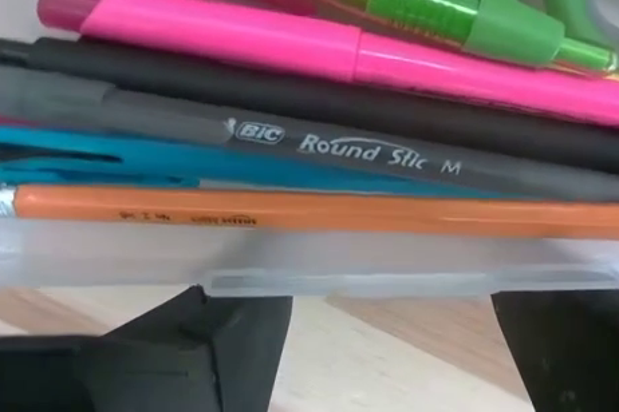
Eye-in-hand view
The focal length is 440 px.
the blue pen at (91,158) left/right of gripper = left
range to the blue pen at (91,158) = 7.6 cm
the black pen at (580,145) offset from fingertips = right 3.3 cm / up 3.2 cm / back 1.8 cm
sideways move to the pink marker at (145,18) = left 4.4 cm
